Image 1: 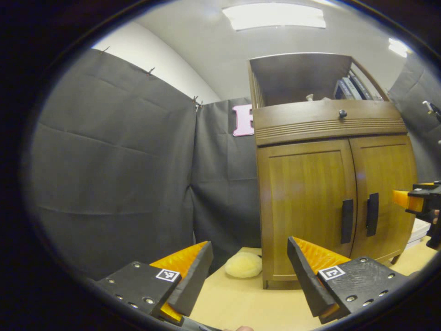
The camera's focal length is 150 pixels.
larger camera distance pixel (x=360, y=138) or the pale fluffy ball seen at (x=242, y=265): The pale fluffy ball seen at (x=242, y=265).
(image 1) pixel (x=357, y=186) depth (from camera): 32.1 cm.
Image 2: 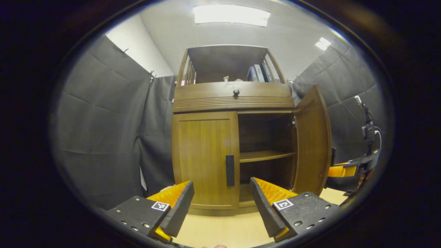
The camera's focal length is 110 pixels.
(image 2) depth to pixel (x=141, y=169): 73.7 cm.
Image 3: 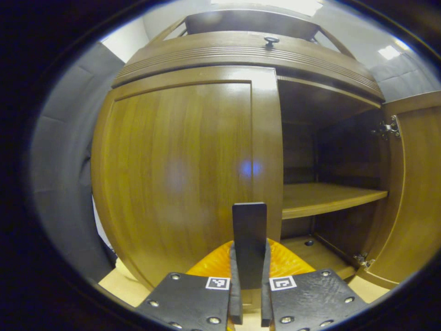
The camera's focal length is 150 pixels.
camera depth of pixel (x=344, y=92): 16.8 cm.
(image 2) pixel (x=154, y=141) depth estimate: 79.8 cm.
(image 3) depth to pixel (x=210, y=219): 15.9 cm.
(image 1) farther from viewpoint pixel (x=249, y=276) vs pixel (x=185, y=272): Pixel (x=249, y=276).
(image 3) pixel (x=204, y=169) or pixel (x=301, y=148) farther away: Pixel (x=301, y=148).
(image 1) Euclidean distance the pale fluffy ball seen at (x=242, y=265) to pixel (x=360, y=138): 78.7 cm.
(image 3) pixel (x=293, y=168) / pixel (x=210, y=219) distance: 45.9 cm.
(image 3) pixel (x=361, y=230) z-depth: 23.3 cm.
